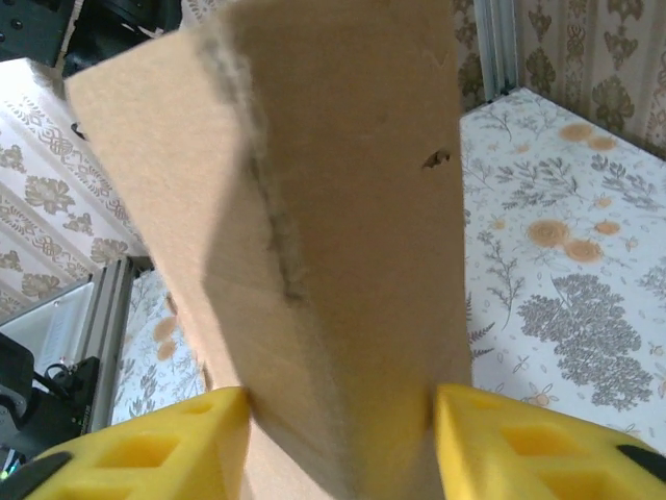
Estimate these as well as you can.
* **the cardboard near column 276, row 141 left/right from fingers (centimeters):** left by 0.9
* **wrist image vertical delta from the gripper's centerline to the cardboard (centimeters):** up by 6.2
